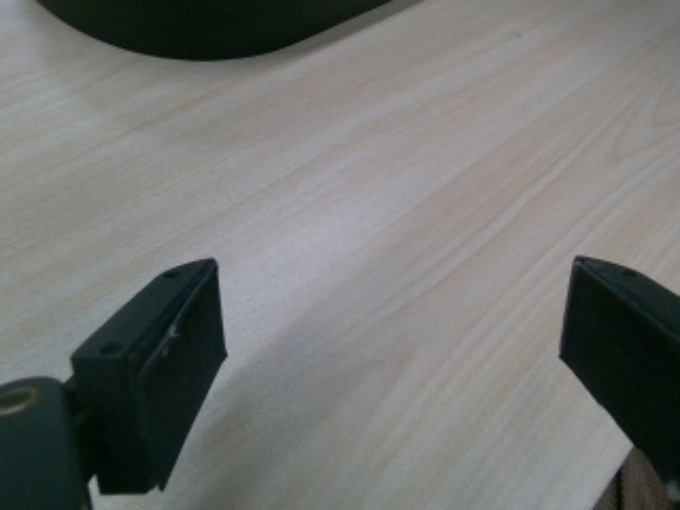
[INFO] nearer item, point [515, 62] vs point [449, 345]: Point [449, 345].
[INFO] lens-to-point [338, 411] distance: 13 cm.
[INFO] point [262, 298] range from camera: 15 cm.
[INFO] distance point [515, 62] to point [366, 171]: 11 cm.
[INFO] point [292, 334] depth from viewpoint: 14 cm.
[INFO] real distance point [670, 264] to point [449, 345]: 11 cm.
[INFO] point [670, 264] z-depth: 18 cm.
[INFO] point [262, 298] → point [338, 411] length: 4 cm.
